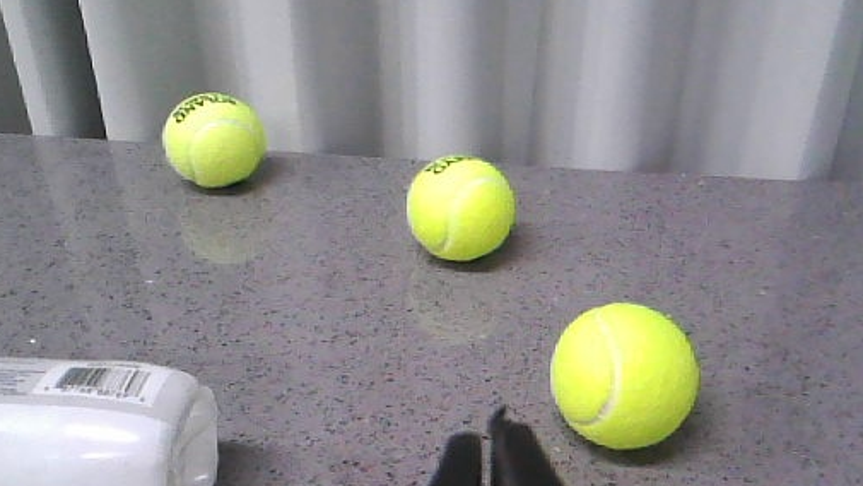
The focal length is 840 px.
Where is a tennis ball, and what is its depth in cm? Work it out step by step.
Location: (624, 365)
Edge pixels: (601, 306), (647, 444)
Size in pixels = sqrt((647 - 601)**2 + (444 - 306)**2) = 145 px
Real size ~ 6.5 cm
Distance = focal length * real size / size in pixels = 840 * 6.5 / 145 = 37.7 cm
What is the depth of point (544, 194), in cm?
62.9
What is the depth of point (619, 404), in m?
0.366
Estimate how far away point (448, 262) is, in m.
0.539
